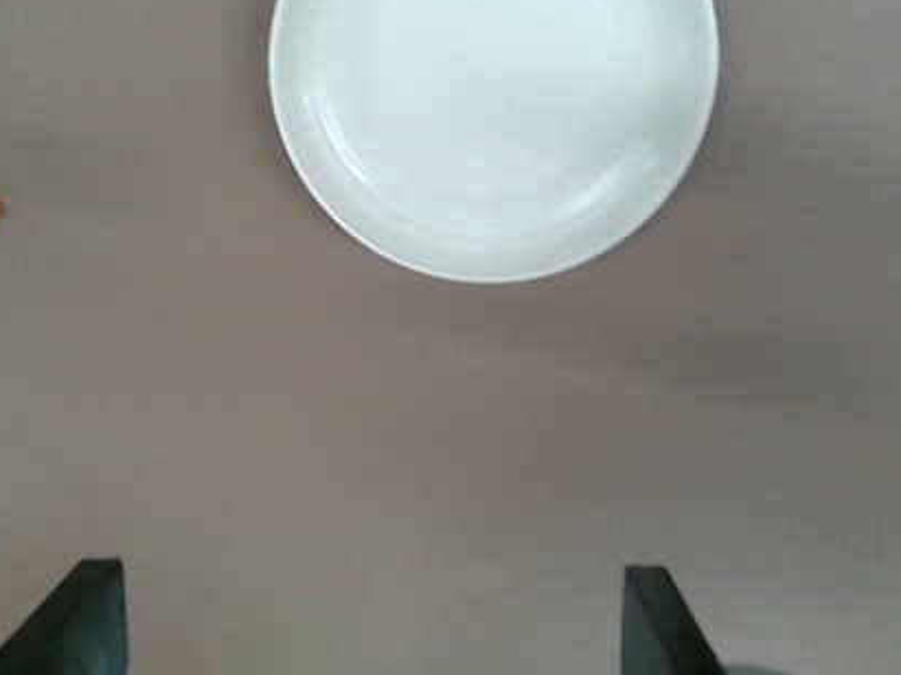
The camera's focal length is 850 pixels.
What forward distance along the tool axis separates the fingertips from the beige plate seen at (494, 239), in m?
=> 0.265
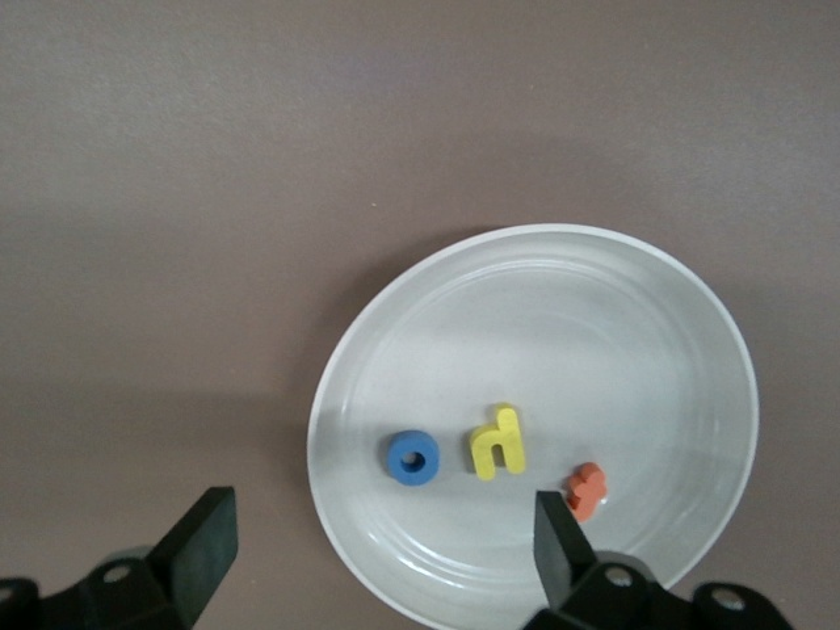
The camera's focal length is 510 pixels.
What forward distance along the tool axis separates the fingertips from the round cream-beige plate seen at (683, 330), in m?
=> 0.064
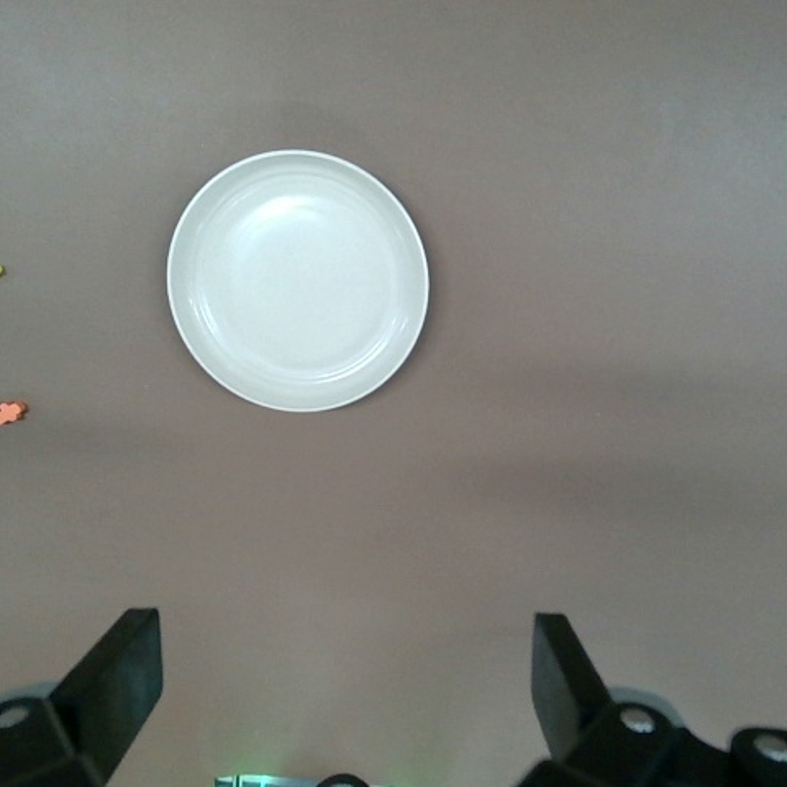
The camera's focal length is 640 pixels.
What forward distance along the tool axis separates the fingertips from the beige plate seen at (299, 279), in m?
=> 0.352
